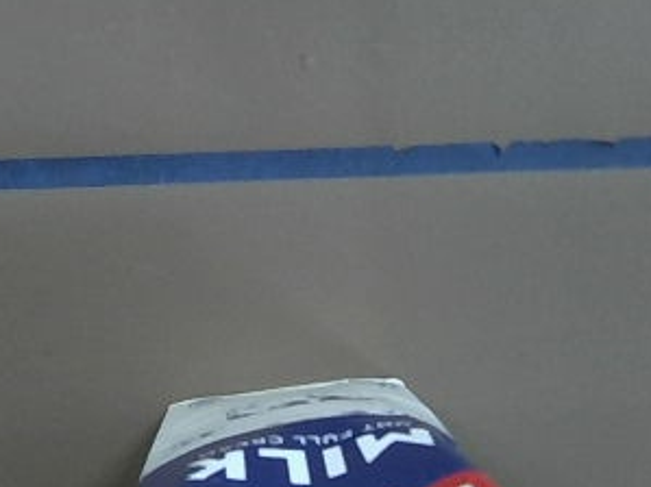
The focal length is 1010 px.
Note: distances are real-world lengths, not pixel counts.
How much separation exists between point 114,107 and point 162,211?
0.118ft

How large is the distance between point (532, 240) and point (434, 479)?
0.136 meters

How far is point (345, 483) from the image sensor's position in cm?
20.5

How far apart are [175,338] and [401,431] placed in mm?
109

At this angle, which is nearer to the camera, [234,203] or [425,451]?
[425,451]

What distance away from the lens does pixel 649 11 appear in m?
0.325

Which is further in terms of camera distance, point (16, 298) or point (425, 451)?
point (16, 298)

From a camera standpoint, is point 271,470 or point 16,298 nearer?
point 271,470

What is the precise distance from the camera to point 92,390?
31.3cm

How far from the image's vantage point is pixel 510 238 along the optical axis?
1.057 feet

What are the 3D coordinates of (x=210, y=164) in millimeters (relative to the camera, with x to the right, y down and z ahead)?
(-36, -25, 315)

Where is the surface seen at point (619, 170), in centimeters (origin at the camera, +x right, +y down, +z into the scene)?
(9.1, -2.3, 32.5)

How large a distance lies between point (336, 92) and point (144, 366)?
0.105 m

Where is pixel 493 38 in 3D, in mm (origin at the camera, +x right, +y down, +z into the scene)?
(52, -64, 322)

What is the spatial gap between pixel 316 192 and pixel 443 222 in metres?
0.041

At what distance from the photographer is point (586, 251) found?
1.063 ft

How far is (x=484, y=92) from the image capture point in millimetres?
321

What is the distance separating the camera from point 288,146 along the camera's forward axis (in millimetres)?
317

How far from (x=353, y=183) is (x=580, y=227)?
0.072 meters

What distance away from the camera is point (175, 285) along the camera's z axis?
12.40 inches

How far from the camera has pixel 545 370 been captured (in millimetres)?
323
